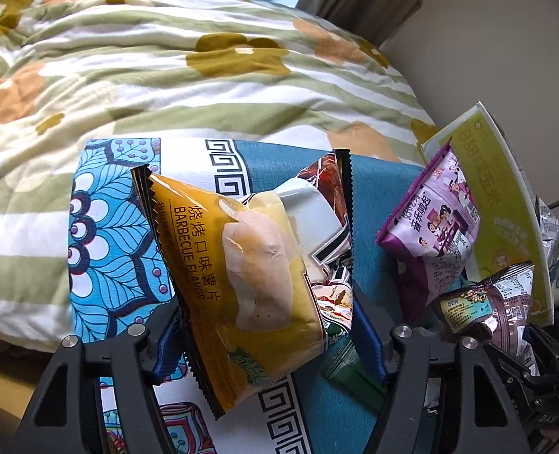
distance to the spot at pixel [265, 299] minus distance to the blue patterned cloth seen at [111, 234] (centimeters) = -4.5
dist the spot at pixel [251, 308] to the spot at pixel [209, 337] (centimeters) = 2.4
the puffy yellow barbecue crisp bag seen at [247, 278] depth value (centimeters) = 8.0
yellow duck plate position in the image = not visible
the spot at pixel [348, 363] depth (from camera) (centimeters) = 16.0
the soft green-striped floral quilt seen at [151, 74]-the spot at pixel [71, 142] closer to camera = spot at pixel [71, 142]
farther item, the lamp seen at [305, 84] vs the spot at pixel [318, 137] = not in this picture
